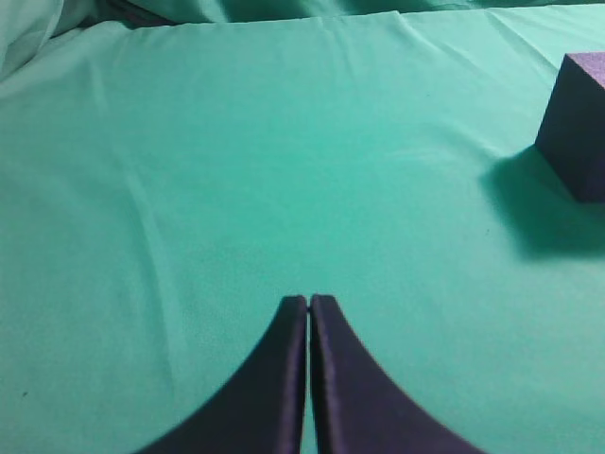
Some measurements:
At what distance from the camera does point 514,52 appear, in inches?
20.8
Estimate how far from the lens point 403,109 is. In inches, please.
17.4
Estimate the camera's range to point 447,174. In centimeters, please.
36.4
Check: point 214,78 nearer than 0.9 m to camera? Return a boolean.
True
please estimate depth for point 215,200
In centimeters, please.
35.7
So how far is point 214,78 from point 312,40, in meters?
0.141
